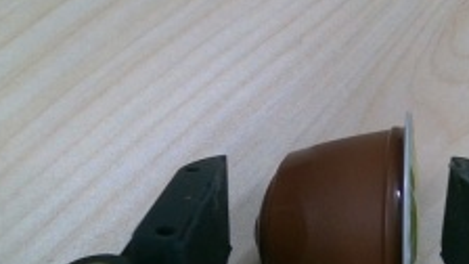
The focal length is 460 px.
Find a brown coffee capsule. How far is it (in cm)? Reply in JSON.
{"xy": [333, 225], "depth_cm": 9.4}
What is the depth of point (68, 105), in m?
0.137
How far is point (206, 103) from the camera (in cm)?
14.1
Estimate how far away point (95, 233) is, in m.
0.122
